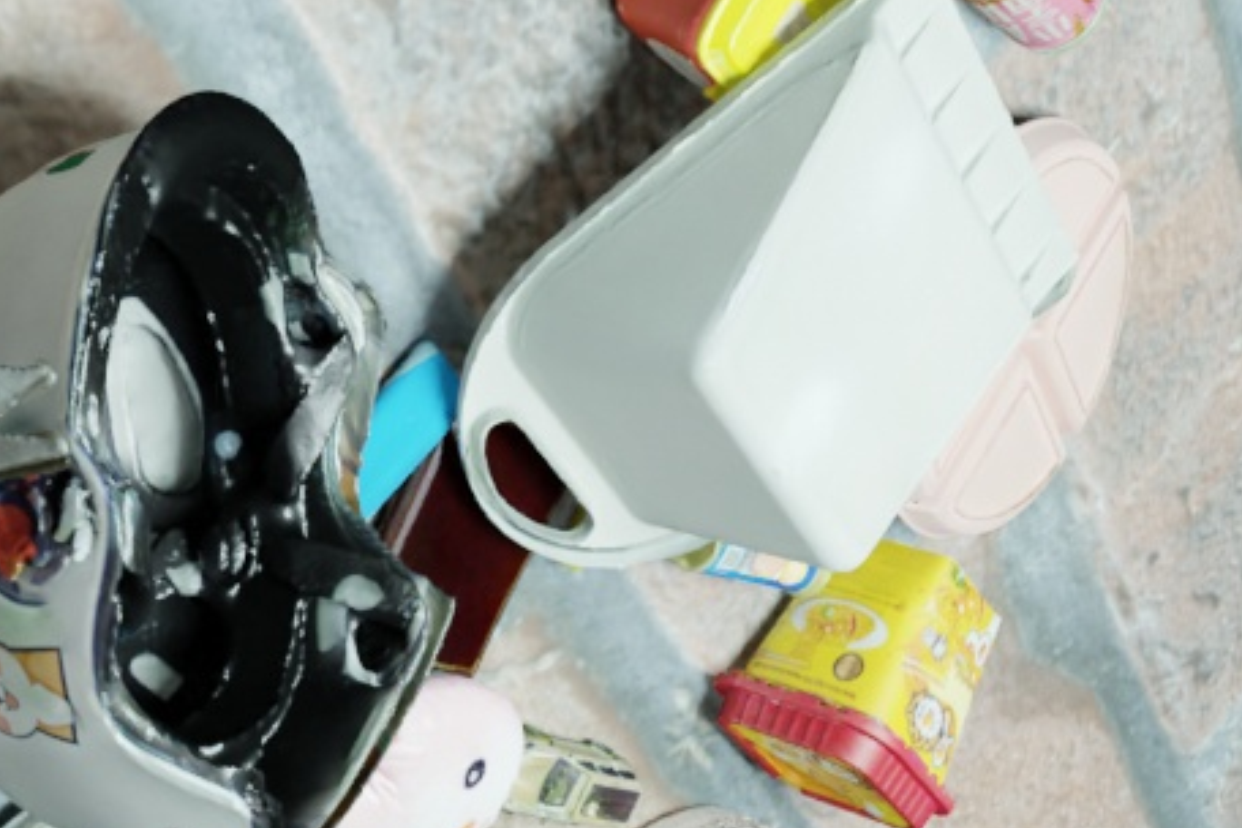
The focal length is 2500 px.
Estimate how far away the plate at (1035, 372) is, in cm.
130.3
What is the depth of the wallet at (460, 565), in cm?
112.0
